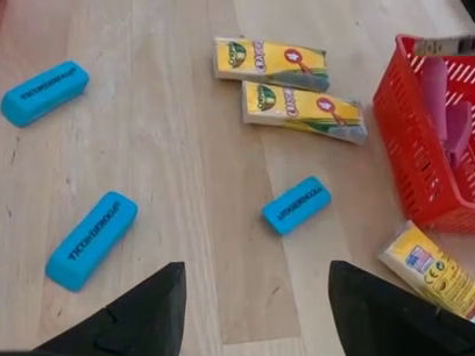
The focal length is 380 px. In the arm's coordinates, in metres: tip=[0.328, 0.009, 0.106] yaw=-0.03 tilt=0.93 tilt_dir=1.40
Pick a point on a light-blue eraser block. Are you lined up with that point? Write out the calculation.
Light-blue eraser block: pixel (80, 254)
Going straight down, the gripper lands at: (202, 352)
Gap right in the image ≈ -0.068 m
Gap up in the image ≈ 0.045 m
Image right, in the arm's axes = (cos(yaw), sin(yaw)) = (cos(-0.03), sin(-0.03)) = (1.000, -0.030)
Image up, in the arm's axes = (-sin(yaw), cos(yaw)) = (0.030, 1.000)
Move = gap right × image right + gap up × image up = -0.068 × (1.000, -0.030) + 0.045 × (0.030, 1.000) = (-0.067, 0.047) m
Target = tip + move = (0.328, 0.009) + (-0.067, 0.047) = (0.261, 0.056) m
Distance to move = √((-0.067)² + 0.047²) = 0.082 m
Lined up (within 0.02 m)? 0.082 ≥ 0.02, so no
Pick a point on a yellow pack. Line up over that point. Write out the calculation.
Yellow pack: pixel (282, 106)
Going straight down, the gripper lands at: (202, 352)
Gap right in the image ≈ 0.050 m
Gap up in the image ≈ 0.167 m
Image right, in the arm's axes = (cos(yaw), sin(yaw)) = (cos(-0.03), sin(-0.03)) = (1.000, -0.030)
Image up, in the arm's axes = (-sin(yaw), cos(yaw)) = (0.030, 1.000)
Move = gap right × image right + gap up × image up = 0.050 × (1.000, -0.030) + 0.167 × (0.030, 1.000) = (0.055, 0.166) m
Target = tip + move = (0.328, 0.009) + (0.055, 0.166) = (0.383, 0.175) m
Distance to move = √(0.055² + 0.166²) = 0.175 m
Lined up already (within 0.02 m)? 0.175 ≥ 0.02, so no
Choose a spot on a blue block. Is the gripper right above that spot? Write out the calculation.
Blue block: pixel (305, 198)
Going straight down, the gripper lands at: (202, 352)
Gap right in the image ≈ 0.065 m
Gap up in the image ≈ 0.098 m
Image right, in the arm's axes = (cos(yaw), sin(yaw)) = (cos(-0.03), sin(-0.03)) = (1.000, -0.030)
Image up, in the arm's axes = (-sin(yaw), cos(yaw)) = (0.030, 1.000)
Move = gap right × image right + gap up × image up = 0.065 × (1.000, -0.030) + 0.098 × (0.030, 1.000) = (0.068, 0.096) m
Target = tip + move = (0.328, 0.009) + (0.068, 0.096) = (0.396, 0.105) m
Distance to move = √(0.068² + 0.096²) = 0.118 m
Lined up (within 0.02 m)? 0.118 ≥ 0.02, so no
